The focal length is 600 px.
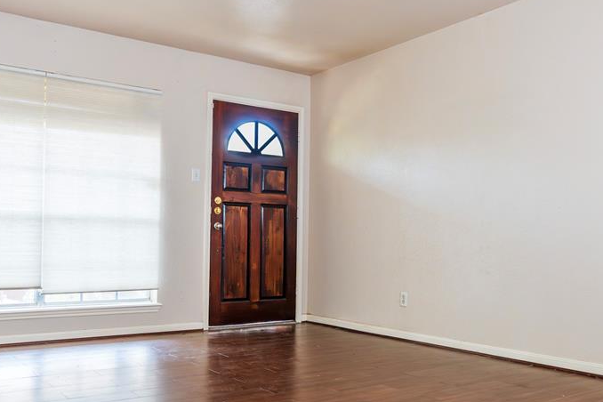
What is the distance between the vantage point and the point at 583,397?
3.04 metres

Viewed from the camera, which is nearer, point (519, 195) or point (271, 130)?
point (519, 195)

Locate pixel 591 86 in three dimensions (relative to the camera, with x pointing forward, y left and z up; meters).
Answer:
(3.72, -1.82, 0.71)

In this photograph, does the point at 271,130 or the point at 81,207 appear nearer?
the point at 81,207

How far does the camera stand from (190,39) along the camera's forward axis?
5117 mm

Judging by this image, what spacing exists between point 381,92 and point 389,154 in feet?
1.89

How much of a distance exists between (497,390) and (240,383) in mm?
1402

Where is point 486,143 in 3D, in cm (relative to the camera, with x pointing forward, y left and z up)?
(437, -136, 42)

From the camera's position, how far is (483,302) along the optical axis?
4283 millimetres

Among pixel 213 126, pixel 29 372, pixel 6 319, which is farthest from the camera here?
pixel 213 126

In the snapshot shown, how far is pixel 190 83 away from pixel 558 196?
3.28m

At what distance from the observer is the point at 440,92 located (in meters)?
4.77

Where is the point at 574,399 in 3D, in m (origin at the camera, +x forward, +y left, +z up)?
(2.98, -1.40, -1.02)

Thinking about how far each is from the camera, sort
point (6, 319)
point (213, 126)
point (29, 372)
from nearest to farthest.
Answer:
1. point (29, 372)
2. point (6, 319)
3. point (213, 126)

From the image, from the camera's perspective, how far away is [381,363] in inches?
154

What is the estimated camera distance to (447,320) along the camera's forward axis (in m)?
4.55

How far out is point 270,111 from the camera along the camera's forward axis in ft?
19.5

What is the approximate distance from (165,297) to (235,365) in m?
1.65

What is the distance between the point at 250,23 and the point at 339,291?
2.58 metres

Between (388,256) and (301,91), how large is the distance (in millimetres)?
2046

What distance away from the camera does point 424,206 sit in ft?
15.9

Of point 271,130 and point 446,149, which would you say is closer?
point 446,149

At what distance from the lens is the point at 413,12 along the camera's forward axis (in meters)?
4.43
